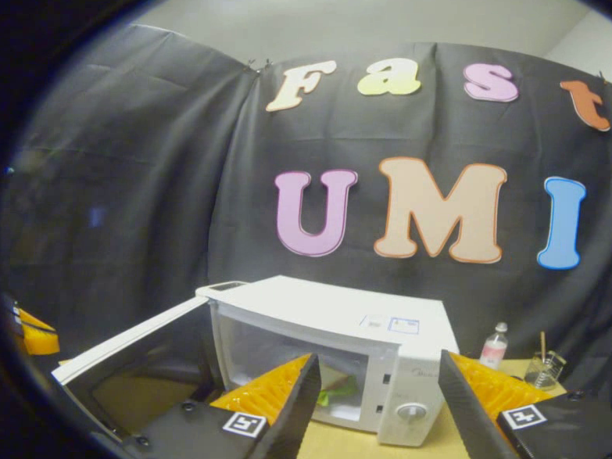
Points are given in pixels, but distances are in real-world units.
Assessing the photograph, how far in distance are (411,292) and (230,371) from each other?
1.712ft

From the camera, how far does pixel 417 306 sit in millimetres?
432

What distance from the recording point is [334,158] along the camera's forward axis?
2.491 ft

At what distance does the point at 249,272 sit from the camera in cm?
90.0

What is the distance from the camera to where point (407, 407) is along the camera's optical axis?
0.770 ft

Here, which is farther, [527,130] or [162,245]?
[162,245]

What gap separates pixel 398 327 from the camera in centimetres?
32.8

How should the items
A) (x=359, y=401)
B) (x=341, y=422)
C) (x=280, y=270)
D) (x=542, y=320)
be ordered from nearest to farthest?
(x=341, y=422) → (x=359, y=401) → (x=542, y=320) → (x=280, y=270)

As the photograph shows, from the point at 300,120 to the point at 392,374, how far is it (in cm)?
89.0

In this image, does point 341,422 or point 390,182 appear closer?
point 341,422

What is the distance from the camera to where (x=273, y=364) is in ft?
1.547

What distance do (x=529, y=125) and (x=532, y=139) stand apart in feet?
0.197

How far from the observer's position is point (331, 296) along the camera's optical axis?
0.484m

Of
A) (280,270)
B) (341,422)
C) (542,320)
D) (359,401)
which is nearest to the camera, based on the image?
(341,422)

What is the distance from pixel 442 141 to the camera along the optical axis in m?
0.607

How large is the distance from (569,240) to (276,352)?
86.6 cm

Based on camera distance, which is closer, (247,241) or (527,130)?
(527,130)

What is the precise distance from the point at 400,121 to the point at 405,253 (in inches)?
18.28

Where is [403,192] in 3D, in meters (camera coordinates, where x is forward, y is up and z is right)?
(0.651, 0.121, 0.267)

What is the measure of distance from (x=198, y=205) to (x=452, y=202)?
3.003 feet

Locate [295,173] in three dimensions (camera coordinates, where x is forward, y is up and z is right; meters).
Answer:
(0.814, 0.210, -0.043)

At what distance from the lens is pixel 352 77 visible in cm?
76.6

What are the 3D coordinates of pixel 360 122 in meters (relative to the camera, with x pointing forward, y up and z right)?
(0.730, 0.397, 0.153)
